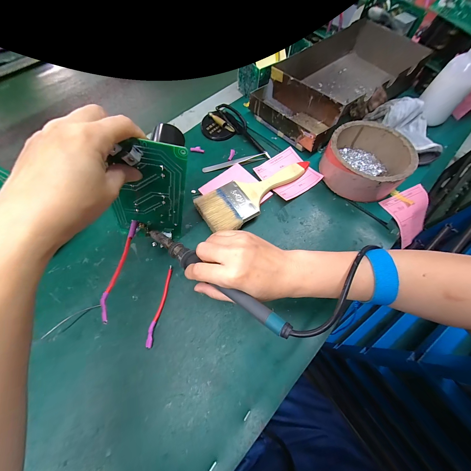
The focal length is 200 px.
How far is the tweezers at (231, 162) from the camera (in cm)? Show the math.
Edge pixels: (201, 170), (268, 154)
Actual span parallel to the image plane ≈ 11.9 cm
Span in the image = √((268 - 201)² + (170 - 154)²) = 69 px
Distance = focal length · actual span / span in the image = 200 · 11.9 / 69 = 34.5 cm
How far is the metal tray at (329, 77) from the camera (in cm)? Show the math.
Edge pixels: (265, 126), (401, 34)
Actual span parallel to the image plane ≈ 32.1 cm
Span in the image = √((401 - 265)² + (126 - 34)²) = 164 px
Distance = focal length · actual span / span in the image = 200 · 32.1 / 164 = 39.1 cm
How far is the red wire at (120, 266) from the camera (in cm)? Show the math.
Edge pixels: (134, 220), (101, 321)
Actual span parallel to the image plane ≈ 11.6 cm
Span in the image = √((134 - 101)² + (321 - 220)²) = 106 px
Distance = focal length · actual span / span in the image = 200 · 11.6 / 106 = 21.9 cm
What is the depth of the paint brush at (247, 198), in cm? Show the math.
Edge pixels: (200, 215), (309, 163)
Actual span parallel to the image plane ≈ 18.8 cm
Span in the image = √((309 - 200)² + (215 - 163)²) = 121 px
Distance = focal length · actual span / span in the image = 200 · 18.8 / 121 = 31.1 cm
